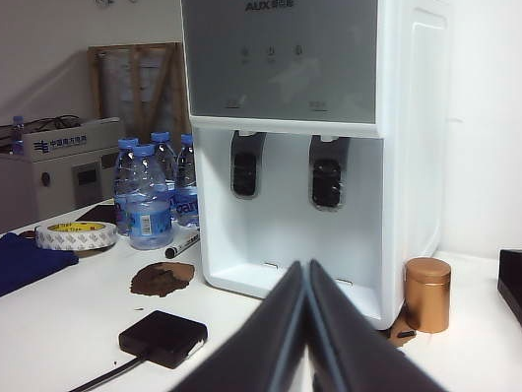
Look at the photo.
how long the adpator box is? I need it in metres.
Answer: 0.074m.
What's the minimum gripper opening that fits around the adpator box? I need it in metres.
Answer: 0.051m.
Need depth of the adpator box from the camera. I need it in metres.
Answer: 0.432m.
